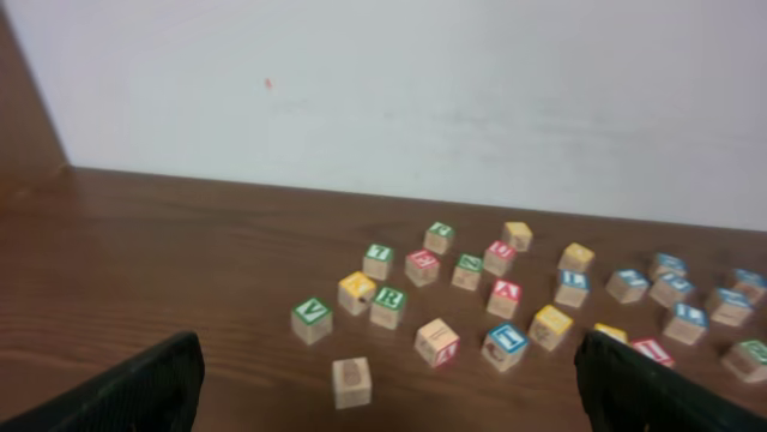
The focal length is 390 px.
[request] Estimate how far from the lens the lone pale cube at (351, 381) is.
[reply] approximately 33.4 cm
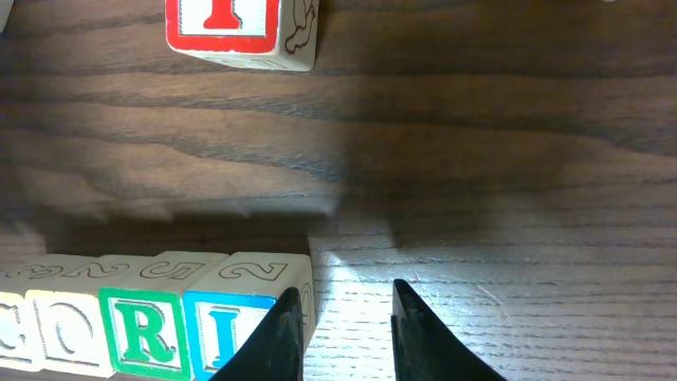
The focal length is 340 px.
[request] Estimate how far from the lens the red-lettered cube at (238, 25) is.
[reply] approximately 7.9 cm
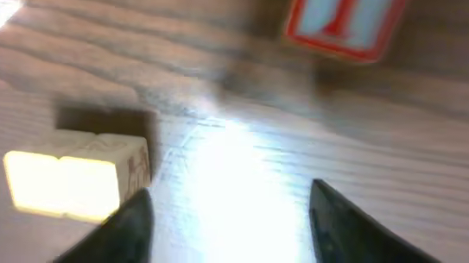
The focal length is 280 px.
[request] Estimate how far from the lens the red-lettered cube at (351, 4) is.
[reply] approximately 8.2 cm
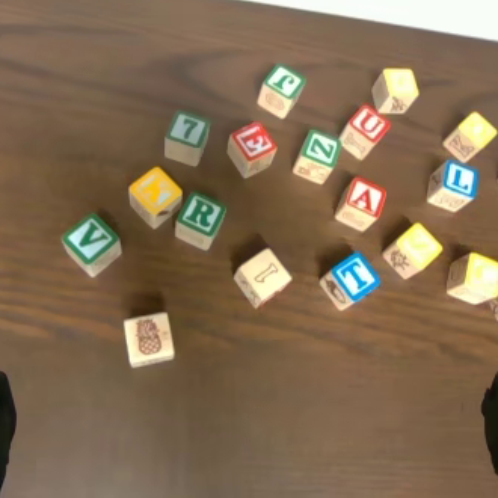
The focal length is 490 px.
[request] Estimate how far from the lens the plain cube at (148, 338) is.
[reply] approximately 33.2 cm
